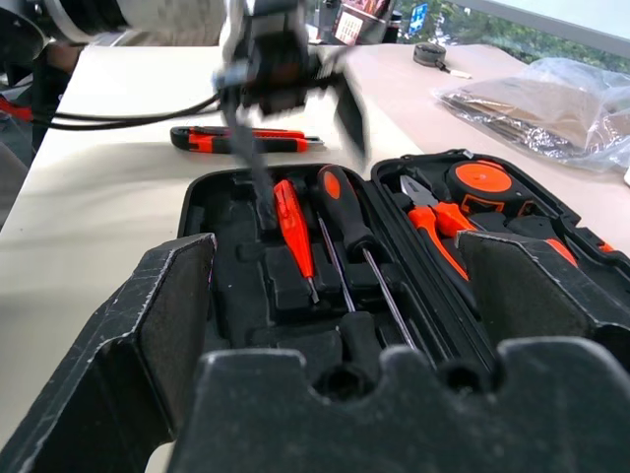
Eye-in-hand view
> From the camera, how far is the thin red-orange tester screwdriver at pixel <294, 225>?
26.6 cm
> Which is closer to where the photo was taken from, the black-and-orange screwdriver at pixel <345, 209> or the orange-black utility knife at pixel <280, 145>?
The black-and-orange screwdriver
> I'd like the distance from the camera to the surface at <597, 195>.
37.4 cm
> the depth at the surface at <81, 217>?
29.6 cm
